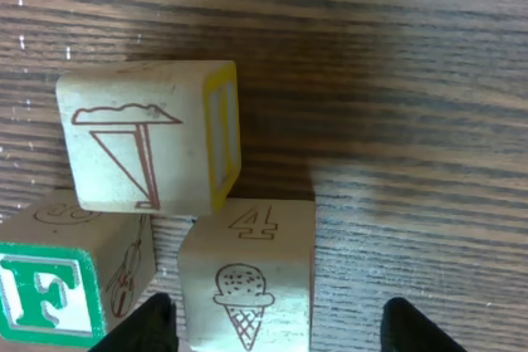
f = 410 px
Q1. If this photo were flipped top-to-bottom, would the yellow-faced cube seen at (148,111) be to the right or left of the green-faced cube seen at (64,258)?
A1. right

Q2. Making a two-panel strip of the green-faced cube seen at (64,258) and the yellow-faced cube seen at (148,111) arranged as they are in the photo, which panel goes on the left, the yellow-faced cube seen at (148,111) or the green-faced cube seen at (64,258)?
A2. the green-faced cube

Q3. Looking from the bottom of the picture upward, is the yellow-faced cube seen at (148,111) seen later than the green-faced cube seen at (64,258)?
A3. yes

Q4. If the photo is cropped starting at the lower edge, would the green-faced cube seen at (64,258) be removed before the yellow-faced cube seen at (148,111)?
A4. yes

